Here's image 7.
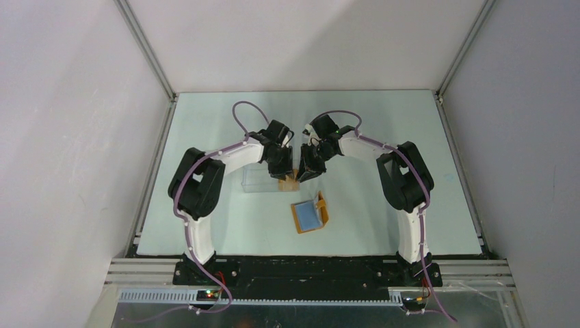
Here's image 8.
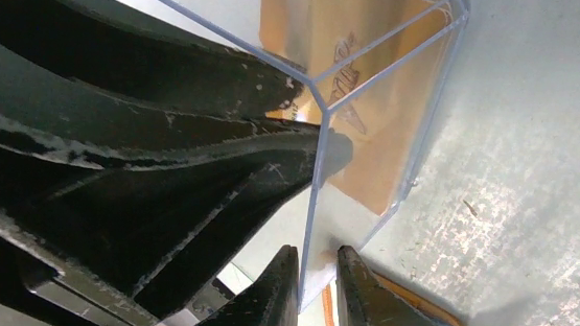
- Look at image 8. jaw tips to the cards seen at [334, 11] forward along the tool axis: 5.5 centimeters
